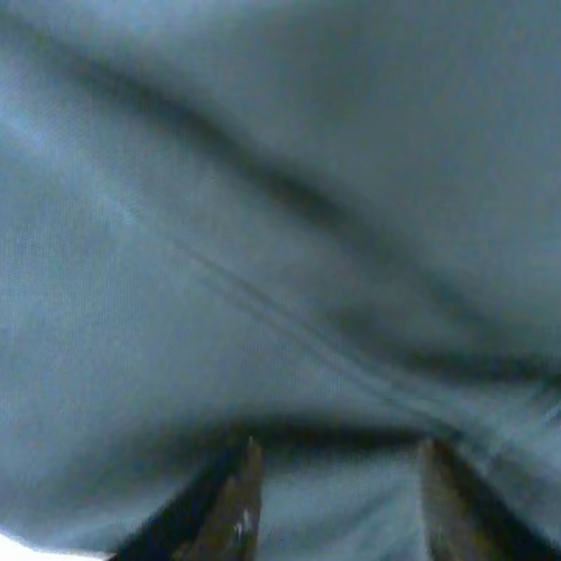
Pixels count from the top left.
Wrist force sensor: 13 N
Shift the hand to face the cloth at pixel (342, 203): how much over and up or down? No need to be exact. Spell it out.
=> Right: zero centimetres, then up: four centimetres.
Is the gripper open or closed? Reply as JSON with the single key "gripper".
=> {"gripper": "open"}
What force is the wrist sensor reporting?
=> The wrist sensor is reporting a force of 13 N.
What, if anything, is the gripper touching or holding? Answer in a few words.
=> Possibly grey-blue fabric; contact is unclear
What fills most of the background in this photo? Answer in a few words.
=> Wrinkled grey-blue fabric
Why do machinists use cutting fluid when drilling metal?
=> It cools and lubricates the drill bit, so the bit lasts longer and cuts more cleanly.
